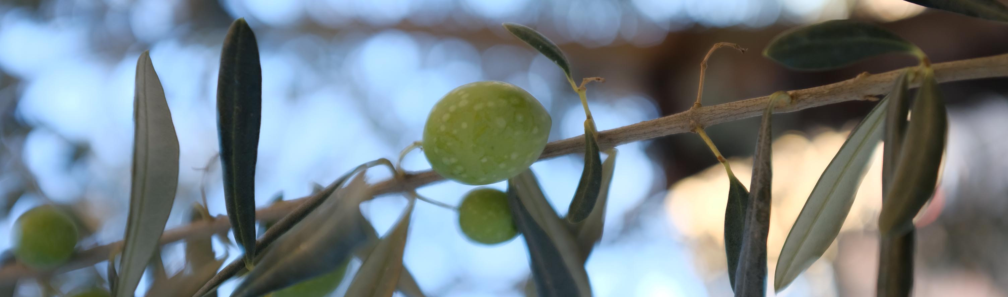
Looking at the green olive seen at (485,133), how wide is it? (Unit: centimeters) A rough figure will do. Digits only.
2
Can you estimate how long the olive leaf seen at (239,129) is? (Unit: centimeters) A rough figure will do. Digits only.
4
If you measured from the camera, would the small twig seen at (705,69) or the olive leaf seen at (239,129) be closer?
olive leaf
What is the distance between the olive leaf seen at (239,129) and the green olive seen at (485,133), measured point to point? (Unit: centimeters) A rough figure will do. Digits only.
4
